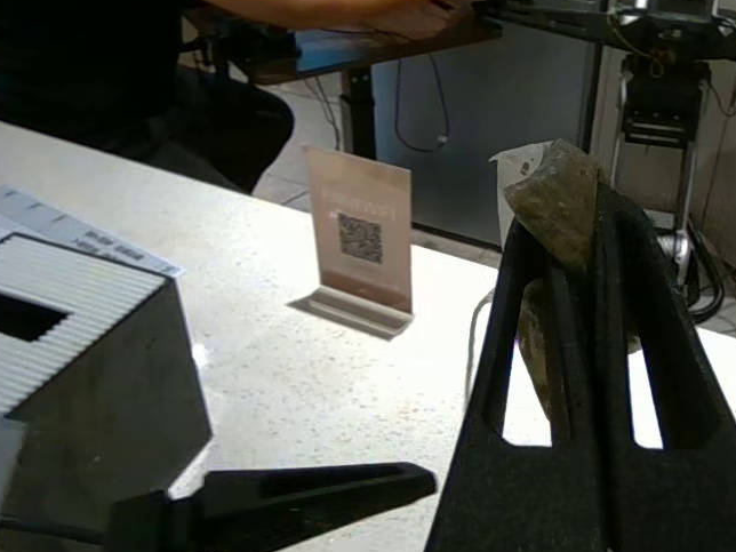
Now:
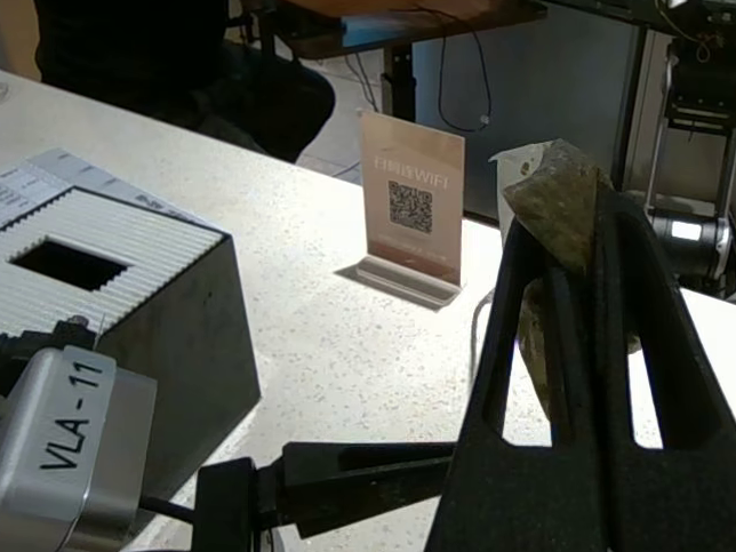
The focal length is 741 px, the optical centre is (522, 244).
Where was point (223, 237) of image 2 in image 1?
[166, 280]
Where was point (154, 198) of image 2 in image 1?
[104, 233]
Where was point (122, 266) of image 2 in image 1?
[63, 314]
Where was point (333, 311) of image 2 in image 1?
[285, 344]
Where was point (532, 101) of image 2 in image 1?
[491, 117]
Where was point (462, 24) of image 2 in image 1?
[417, 45]
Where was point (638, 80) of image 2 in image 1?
[595, 96]
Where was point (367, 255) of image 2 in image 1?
[320, 286]
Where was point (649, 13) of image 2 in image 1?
[602, 30]
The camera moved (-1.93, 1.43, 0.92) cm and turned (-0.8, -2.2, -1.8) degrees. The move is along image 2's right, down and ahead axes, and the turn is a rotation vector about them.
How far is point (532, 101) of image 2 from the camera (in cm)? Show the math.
Same point in image 1: (491, 117)
Lens distortion: small
With the camera's turn undone = (491, 117) rotated by (0.8, 2.2, 1.8) degrees = (524, 106)
Parallax in x = 524 - 532 = -8 px, too small to triangulate
Depth: about 188.2 cm
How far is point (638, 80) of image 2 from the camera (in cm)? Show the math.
Same point in image 1: (595, 96)
Lens distortion: small
With the camera's turn undone = (595, 96) rotated by (0.8, 2.2, 1.8) degrees = (629, 87)
Parallax in x = 629 - 638 = -9 px, too small to triangulate
Depth: about 176.7 cm
